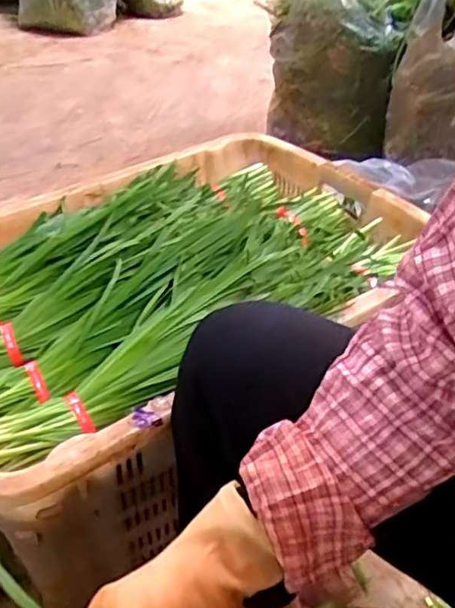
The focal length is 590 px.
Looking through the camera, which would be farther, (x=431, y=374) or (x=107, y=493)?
(x=107, y=493)

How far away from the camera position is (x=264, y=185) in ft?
3.25

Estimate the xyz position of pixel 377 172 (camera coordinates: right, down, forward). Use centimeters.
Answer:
(29.5, -25.8, 115.4)

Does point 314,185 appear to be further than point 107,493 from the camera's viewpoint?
Yes

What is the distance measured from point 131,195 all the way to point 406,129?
66.1 centimetres

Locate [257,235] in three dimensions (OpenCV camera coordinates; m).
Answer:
(0.036, -0.083, 0.711)

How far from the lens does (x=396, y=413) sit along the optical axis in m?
0.38

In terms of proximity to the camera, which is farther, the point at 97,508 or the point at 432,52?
the point at 432,52

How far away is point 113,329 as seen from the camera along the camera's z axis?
0.66 m

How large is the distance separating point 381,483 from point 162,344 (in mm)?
294

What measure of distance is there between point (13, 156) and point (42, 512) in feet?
4.57

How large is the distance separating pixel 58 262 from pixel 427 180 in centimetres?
76.1

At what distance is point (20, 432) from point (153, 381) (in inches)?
5.33

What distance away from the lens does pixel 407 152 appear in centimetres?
120.6

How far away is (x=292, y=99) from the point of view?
1.36 m

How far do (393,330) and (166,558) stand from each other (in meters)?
0.21

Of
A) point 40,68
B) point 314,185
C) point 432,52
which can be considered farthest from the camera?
point 40,68

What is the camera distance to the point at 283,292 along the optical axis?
65.4cm

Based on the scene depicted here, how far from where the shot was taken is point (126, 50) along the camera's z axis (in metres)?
2.36

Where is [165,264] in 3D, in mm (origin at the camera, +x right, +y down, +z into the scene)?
(-73, -46, 688)

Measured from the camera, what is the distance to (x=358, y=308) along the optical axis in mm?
657

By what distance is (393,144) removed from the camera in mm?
1234

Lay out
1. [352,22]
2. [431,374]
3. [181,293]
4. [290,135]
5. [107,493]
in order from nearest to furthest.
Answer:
[431,374] → [107,493] → [181,293] → [352,22] → [290,135]
